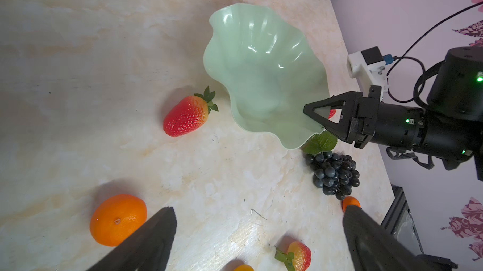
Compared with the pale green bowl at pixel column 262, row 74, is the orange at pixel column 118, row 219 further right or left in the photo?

left

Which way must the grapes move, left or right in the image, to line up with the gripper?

left

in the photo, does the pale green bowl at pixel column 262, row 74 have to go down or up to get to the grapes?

down

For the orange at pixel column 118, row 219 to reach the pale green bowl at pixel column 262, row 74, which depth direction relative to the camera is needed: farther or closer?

farther

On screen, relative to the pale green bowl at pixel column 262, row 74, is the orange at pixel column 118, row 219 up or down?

down

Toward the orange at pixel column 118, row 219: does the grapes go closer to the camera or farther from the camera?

closer

